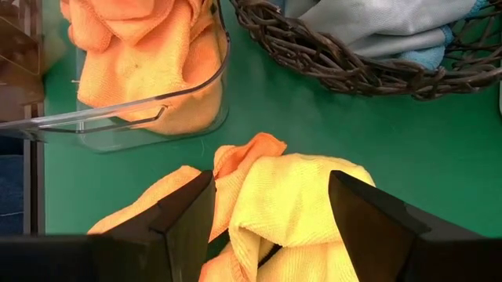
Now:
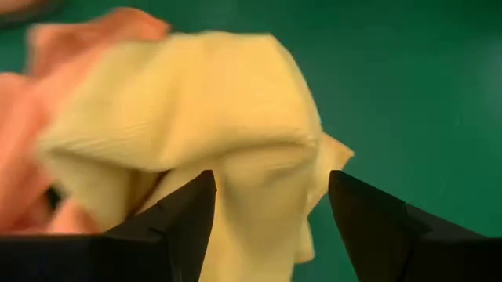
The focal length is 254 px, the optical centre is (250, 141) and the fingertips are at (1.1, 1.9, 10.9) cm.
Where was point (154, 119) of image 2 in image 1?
[287, 214]
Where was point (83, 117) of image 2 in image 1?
[252, 208]
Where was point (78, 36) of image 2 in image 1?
[240, 153]
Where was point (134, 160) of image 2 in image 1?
[274, 238]
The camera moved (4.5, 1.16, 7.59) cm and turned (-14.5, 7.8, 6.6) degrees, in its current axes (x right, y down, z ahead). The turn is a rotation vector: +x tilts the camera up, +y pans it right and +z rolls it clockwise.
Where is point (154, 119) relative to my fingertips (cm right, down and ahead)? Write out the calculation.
In image 1: (287, 214)
Lens distortion: small
Without the rotation = (287, 214) rotated by (14.5, -7.8, -6.6) degrees = (255, 145)
Parallax in x = 255 - 154 = 101 px
Pixels from centre = 255 - 250 = 5 px
Depth = (focal length * move right - pixels from centre * move ahead) / parallax = (254 * 4.5 - 5 * 7.59) / 101 = (1143 - 37.95) / 101 = 1105.05 / 101 = 10.9 cm
Right of the camera = (x - centre x) * depth / focal length = (154 - 250) * 10.9 / 254 = -4.1 cm
Down from the camera = (y - centre y) * depth / focal length = (119 - 141) * 10.9 / 254 = -0.9 cm
Offset = (right, down, depth) - fingertips = (-4.1, -0.9, 10.9) - (1.1, 1.9, 10.9) = (-5.2, -2.8, 0.0) cm
Between the fingers? no
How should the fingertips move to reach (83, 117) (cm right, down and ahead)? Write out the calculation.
In image 1: (252, 208)
Lens distortion: small
Without the rotation = (252, 208) rotated by (14.5, -7.8, -6.6) degrees = (222, 144)
Parallax in x = 222 - 83 = 139 px
Pixels from centre = 222 - 250 = -28 px
Depth = (focal length * move right - pixels from centre * move ahead) / parallax = (254 * 4.5 - (-28) * 7.59) / 139 = (1143 - (-212.52)) / 139 = 1355.52 / 139 = 9.8 cm
Right of the camera = (x - centre x) * depth / focal length = (83 - 250) * 9.8 / 254 = -6.4 cm
Down from the camera = (y - centre y) * depth / focal length = (117 - 141) * 9.8 / 254 = -0.9 cm
Offset = (right, down, depth) - fingertips = (-6.4, -0.9, 9.8) - (1.1, 1.9, 10.9) = (-7.5, -2.8, -1.1) cm
Between the fingers? no
